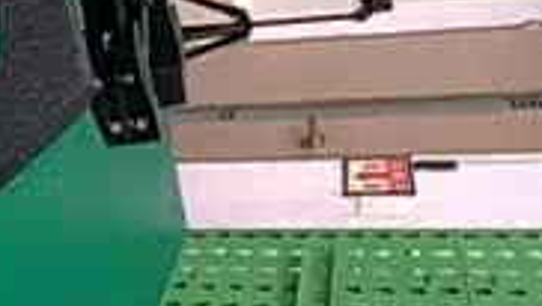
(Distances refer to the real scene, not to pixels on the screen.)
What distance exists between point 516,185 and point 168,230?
32.63 inches

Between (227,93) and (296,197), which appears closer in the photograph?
(296,197)

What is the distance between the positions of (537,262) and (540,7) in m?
1.775

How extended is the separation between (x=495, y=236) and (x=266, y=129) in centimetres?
86.7

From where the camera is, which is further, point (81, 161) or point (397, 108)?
point (397, 108)

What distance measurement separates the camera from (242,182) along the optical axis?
1.625m

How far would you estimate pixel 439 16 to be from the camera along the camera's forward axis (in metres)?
2.610

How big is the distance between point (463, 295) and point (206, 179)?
801mm

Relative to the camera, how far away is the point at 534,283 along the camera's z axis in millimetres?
1040

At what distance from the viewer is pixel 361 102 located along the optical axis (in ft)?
6.464

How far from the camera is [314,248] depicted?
1177 mm

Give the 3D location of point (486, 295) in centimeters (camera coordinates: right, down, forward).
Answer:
(33.5, 22.5, 102.6)

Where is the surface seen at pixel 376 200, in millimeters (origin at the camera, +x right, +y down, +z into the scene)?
(239, 111, 1500)

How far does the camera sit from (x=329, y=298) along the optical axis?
1.049 m

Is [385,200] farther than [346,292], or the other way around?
[385,200]

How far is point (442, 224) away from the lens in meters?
1.402

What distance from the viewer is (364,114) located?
190.5cm
